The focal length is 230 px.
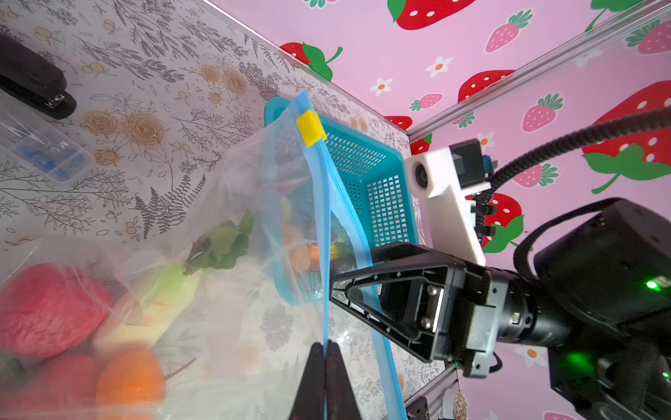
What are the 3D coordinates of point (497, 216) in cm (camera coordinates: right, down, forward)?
(49.6, -1.1, 67.4)

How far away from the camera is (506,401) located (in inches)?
24.90

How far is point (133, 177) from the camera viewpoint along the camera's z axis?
0.287 metres

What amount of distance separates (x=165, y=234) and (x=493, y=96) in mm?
880

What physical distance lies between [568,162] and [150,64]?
0.875m

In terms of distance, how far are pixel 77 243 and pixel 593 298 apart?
43.9 cm

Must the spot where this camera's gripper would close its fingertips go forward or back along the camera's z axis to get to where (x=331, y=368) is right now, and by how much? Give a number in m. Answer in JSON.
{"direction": "back", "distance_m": 0.017}

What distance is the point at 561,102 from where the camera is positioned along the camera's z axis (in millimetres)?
593

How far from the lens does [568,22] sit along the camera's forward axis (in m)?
0.532

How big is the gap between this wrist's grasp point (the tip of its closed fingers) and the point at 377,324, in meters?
0.078

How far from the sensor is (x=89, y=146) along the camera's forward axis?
0.266 m

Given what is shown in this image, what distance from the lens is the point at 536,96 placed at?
2.070 feet

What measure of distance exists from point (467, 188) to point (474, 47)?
0.605m

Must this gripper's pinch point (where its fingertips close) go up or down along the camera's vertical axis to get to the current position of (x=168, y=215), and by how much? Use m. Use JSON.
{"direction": "up", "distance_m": 0.058}

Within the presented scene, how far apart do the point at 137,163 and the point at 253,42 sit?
1.032 ft

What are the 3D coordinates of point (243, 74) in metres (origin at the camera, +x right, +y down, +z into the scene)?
(-0.148, -0.245, 0.421)

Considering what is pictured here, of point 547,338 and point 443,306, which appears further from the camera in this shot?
point 547,338

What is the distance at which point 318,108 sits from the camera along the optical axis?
0.538m

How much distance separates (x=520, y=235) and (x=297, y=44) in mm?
720

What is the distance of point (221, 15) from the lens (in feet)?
1.364

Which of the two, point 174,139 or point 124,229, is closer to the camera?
point 124,229

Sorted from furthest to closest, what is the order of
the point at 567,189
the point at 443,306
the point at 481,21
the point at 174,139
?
1. the point at 567,189
2. the point at 481,21
3. the point at 174,139
4. the point at 443,306

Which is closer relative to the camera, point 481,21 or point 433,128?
point 481,21

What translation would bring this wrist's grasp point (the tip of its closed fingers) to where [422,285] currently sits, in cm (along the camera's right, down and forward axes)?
(6.6, -1.0, 6.4)

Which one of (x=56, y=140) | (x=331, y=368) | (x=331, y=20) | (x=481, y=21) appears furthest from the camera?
(x=481, y=21)

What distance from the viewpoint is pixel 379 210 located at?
22.18 inches

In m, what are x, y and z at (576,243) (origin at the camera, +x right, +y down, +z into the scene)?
(0.172, 0.014, 0.160)
